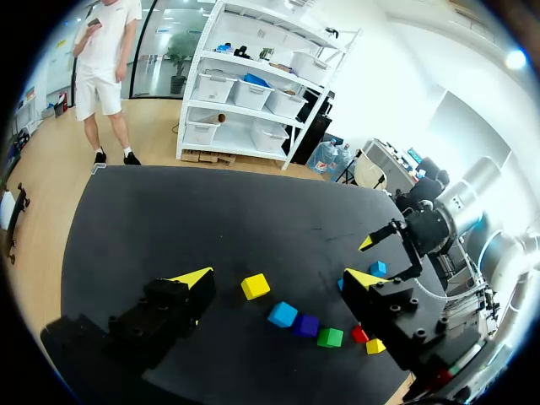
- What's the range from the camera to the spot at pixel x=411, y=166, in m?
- About 2.17m.
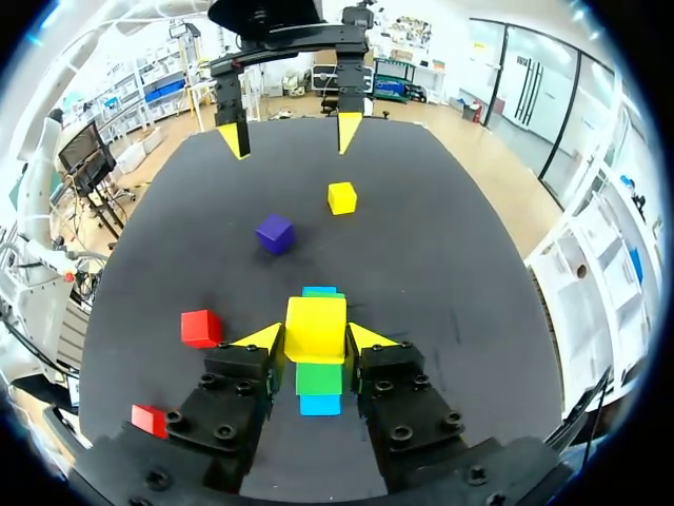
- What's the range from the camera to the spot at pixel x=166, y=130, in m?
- About 2.57m.
